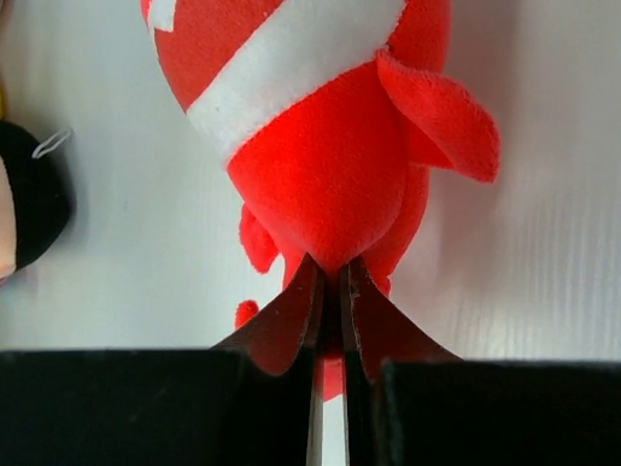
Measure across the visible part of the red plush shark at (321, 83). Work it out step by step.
Physical size ≈ 7.9 cm
Opposite edges: (191, 120), (446, 48)
Size in pixels = √((446 − 191)² + (120 − 48)²) = 265 px
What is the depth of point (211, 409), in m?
0.032
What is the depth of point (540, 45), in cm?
20.0
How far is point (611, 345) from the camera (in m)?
0.189
